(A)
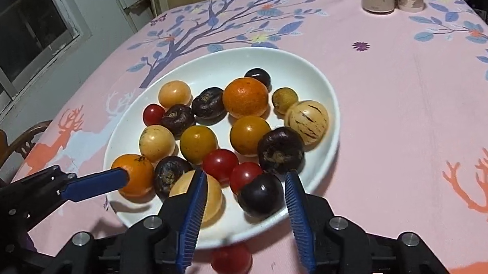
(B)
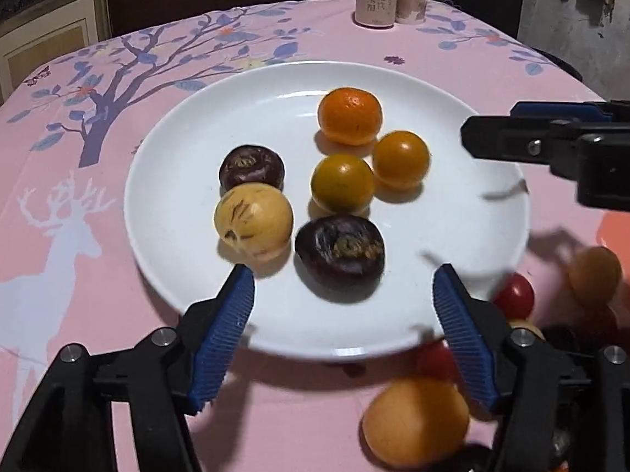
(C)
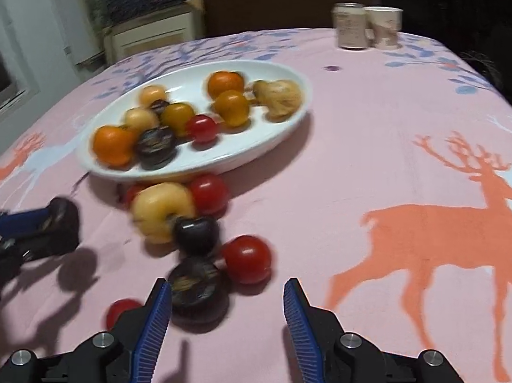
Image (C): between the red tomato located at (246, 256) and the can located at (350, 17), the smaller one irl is the red tomato.
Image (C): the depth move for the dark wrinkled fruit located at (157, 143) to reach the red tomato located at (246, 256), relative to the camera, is closer
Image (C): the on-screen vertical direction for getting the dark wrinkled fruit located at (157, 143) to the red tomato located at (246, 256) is down
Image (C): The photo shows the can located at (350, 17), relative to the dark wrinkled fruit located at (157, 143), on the right.
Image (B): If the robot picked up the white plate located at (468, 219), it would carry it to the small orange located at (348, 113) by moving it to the left in the frame.
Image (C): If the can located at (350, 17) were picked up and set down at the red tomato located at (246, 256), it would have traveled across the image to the left.
